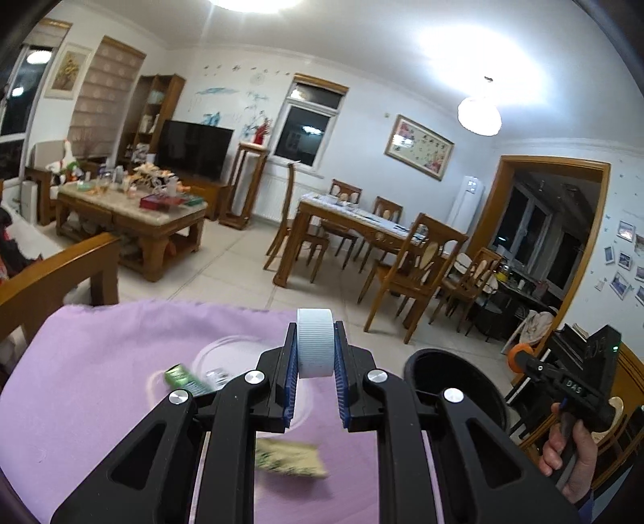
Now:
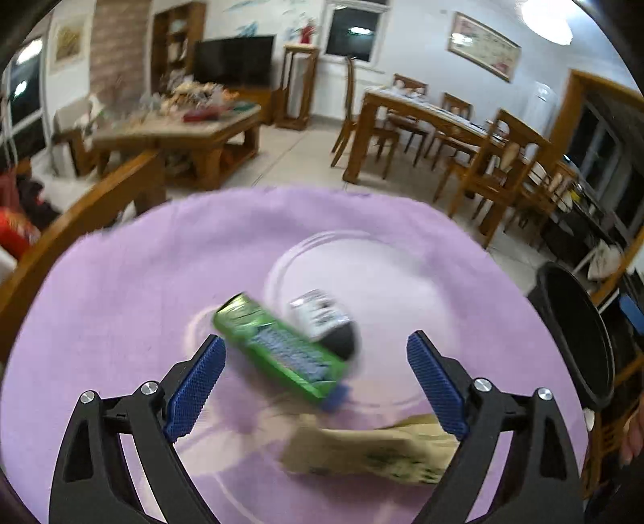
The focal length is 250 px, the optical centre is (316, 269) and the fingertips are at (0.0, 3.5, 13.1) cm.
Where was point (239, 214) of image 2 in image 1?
[180, 318]
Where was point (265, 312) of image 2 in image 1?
[191, 375]
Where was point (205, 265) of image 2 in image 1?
[160, 346]
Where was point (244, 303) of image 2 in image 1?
[180, 369]
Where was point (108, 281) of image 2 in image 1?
[99, 345]
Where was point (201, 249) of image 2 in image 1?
[157, 337]
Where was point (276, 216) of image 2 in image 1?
[203, 323]
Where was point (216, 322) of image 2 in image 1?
[165, 377]
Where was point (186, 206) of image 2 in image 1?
[147, 306]
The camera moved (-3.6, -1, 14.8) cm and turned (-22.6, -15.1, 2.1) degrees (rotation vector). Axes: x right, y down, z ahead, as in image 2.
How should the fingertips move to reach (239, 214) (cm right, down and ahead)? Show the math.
In image 1: (180, 318)
Lens distortion: too large to triangulate
Depth by eye: about 22.3 cm
Right of the camera: about -7.3 cm
Down from the camera: about -5.2 cm
From the fingertips = (right, down, depth) - fingertips = (-7.3, -5.2, 22.3) - (0.0, 3.5, 13.1) = (-7.3, -8.7, 9.2) cm
Between the fingers? no
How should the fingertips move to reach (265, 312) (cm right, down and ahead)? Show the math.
In image 1: (191, 375)
Lens distortion: too large to triangulate
Depth by eye: about 14.2 cm
Right of the camera = (x - centre x) * depth / focal length = (265 - 316) * 14.2 / 250 = -2.9 cm
Down from the camera = (y - centre y) * depth / focal length = (312 - 269) * 14.2 / 250 = 2.4 cm
From the fingertips = (right, down, depth) - fingertips = (-2.9, 2.4, 14.2) - (0.0, 3.5, 13.1) = (-2.9, -1.1, 1.1) cm
Between the fingers? maybe
